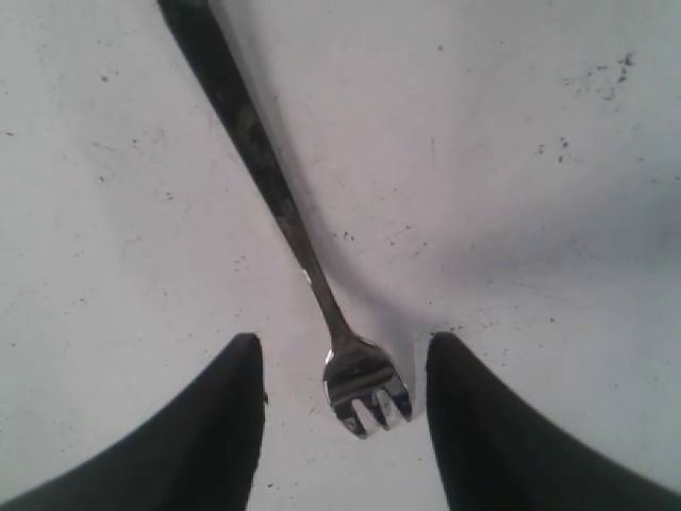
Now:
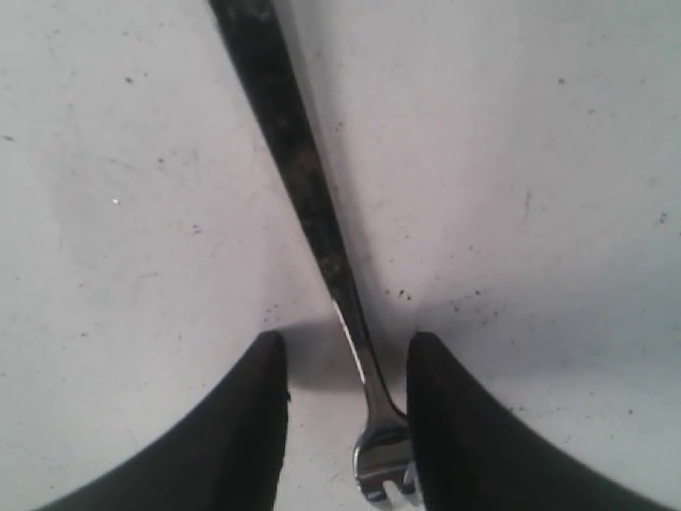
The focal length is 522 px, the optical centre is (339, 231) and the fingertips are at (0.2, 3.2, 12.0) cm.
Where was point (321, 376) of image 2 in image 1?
[288, 317]
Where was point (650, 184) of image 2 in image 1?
[524, 123]
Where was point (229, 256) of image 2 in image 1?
[199, 217]
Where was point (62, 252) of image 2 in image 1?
[59, 227]
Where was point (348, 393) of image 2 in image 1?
[313, 328]
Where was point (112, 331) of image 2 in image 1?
[106, 294]
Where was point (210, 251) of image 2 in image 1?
[182, 214]
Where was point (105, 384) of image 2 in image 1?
[104, 345]
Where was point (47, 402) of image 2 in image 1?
[54, 368]
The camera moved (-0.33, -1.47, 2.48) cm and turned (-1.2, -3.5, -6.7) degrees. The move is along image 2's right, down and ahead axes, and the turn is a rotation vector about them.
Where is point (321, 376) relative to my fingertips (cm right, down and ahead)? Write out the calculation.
Match in image 1: (288, 317)
Lens distortion: small
Without the rotation = (288, 317) rotated by (1.2, 3.5, 6.7) degrees = (311, 301)
Parallax in y = 301 - 376 = -75 px
Pixels from centre = 301 - 231 = 70 px
Depth = (focal length * move down - pixels from centre * move ahead) / parallax = (522 * (-1.47) - 70 * 2.48) / (-75) = (-767.34 - 173.6) / (-75) = -940.94 / (-75) = 12.5 cm
Right of the camera = (x - centre x) * depth / focal length = (321 - 339) * 12.5 / 522 = -0.4 cm
Down from the camera = (y - centre y) * depth / focal length = (376 - 231) * 12.5 / 522 = 3.5 cm
Offset = (right, down, depth) - fingertips = (-0.4, 3.5, 12.5) - (0.2, 3.2, 12.0) = (-0.6, 0.3, 0.5) cm
Would the fingertips close on that exact spot? yes
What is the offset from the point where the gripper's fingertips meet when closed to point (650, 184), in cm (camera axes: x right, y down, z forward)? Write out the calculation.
Match in image 1: (524, 123)
Lens distortion: small
Without the rotation = (524, 123) rotated by (1.2, 3.5, 6.7) degrees = (574, 134)
Parallax in x = 574 - 650 = -76 px
Pixels from centre = 574 - 339 = 235 px
Depth = (focal length * move right - pixels from centre * move ahead) / parallax = (522 * (-0.33) - 235 * 2.48) / (-76) = (-172.26 - 582.8) / (-76) = -755.06 / (-76) = 9.9 cm
Right of the camera = (x - centre x) * depth / focal length = (650 - 339) * 9.9 / 522 = 5.9 cm
Down from the camera = (y - centre y) * depth / focal length = (184 - 231) * 9.9 / 522 = -0.9 cm
Offset = (right, down, depth) - fingertips = (5.9, -0.9, 9.9) - (0.2, 3.2, 12.0) = (5.7, -4.1, -2.1) cm
Would the fingertips close on that exact spot? no
